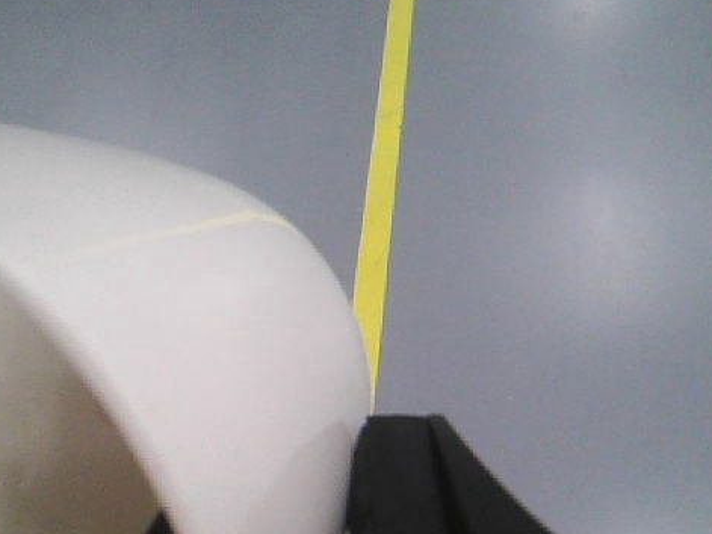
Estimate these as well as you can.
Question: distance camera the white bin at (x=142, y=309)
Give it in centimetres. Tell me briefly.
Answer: About 9 centimetres.

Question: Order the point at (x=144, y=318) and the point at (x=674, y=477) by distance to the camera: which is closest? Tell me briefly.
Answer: I'd say the point at (x=144, y=318).

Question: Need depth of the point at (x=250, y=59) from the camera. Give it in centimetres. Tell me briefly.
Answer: It's about 158 centimetres away.

